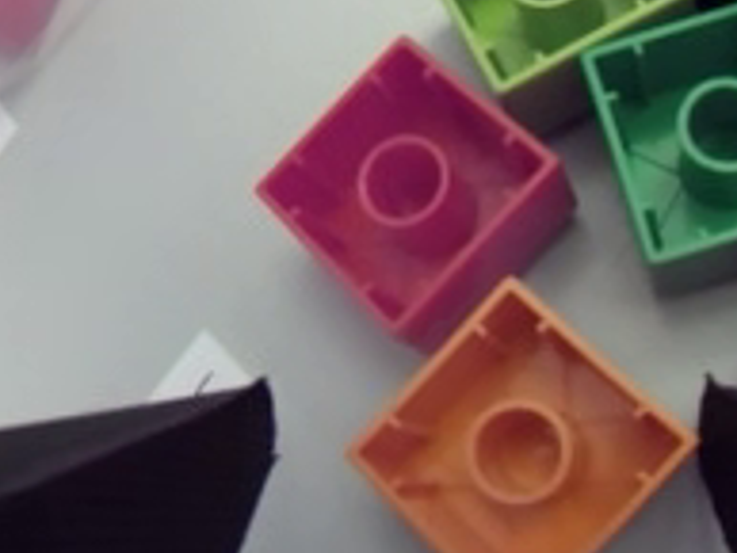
Distance from the spot at pixel x=719, y=1 to the pink brick @ x=410, y=184, in centimetres? A rough figure will do. Spell it out. Answer: five centimetres
Give me the range from the camera to the orange brick @ x=521, y=448. Answer in centimetres. A rough figure will do. Spell it out. Answer: eleven centimetres
Which of the spot at pixel x=211, y=81 and the pink brick @ x=410, y=184 is at the greater distance from the camera? Answer: the spot at pixel x=211, y=81
Figure out the depth difference between the spot at pixel x=17, y=17 and the closer dark green brick @ x=731, y=131
Answer in centimetres. A rough figure will do. Spell it out. Answer: five centimetres
Tell me: the spot at pixel x=372, y=352 or the spot at pixel x=395, y=326, which is nearer the camera? Answer: the spot at pixel x=395, y=326
From the orange brick @ x=521, y=448, how far is the dark green brick @ x=731, y=131, in centimetres? A rough figure will do. Spell it out. Answer: five centimetres
What's the distance from my viewpoint to the spot at pixel x=574, y=482, in centimetres? A rough figure will do. Spell it out. Answer: eleven centimetres
